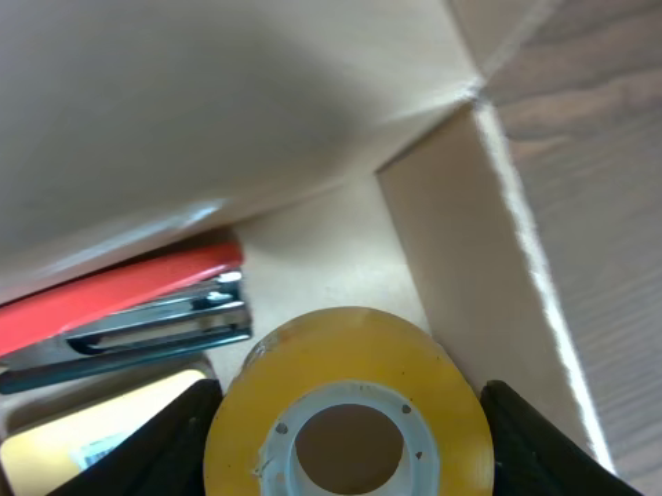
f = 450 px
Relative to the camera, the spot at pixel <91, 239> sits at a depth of 99 millimeters.
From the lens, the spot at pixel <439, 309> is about 184 millimeters away.
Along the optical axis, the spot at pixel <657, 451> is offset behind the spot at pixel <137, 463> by 161 millimeters.
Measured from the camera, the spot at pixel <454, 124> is 115 millimeters away.
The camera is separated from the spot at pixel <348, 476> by 83 millimeters.
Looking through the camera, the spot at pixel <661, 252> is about 223 millimeters away.
